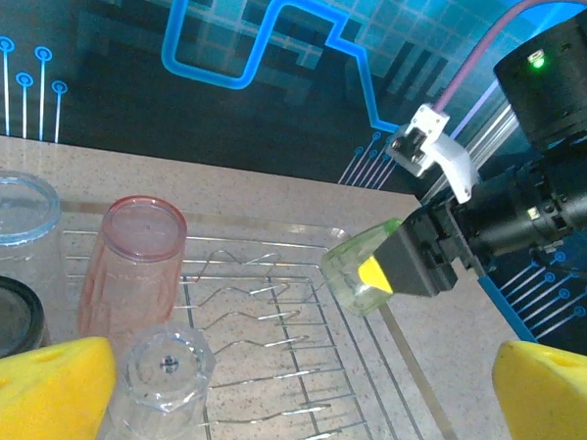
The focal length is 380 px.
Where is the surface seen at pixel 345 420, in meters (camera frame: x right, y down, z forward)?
(0.058, 0.225, 0.424)

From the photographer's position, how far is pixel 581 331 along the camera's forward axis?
65.5 cm

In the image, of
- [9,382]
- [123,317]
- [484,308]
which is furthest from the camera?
[484,308]

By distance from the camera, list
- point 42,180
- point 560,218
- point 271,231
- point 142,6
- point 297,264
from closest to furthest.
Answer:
point 560,218 → point 42,180 → point 142,6 → point 297,264 → point 271,231

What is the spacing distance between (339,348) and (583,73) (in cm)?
38.6

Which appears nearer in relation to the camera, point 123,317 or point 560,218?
point 560,218

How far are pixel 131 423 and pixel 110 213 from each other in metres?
0.157

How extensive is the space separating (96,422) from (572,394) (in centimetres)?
10.0

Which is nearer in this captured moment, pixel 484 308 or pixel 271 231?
pixel 271 231

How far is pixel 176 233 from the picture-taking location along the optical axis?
289 mm

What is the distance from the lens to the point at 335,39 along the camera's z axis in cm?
56.5

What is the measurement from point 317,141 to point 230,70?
8.39 inches

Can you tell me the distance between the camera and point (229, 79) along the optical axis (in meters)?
0.554

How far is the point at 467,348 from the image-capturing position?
601 mm

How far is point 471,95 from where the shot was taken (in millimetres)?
731

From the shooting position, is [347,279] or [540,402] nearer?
[540,402]

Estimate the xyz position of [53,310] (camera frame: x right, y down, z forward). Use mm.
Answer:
(-236, 88, 373)

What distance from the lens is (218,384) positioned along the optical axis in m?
0.391

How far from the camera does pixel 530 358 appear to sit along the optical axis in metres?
0.079

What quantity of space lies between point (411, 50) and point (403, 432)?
0.560 meters

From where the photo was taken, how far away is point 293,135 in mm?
665

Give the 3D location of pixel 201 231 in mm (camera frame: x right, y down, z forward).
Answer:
(-128, 16, 532)

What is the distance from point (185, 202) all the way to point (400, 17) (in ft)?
1.395
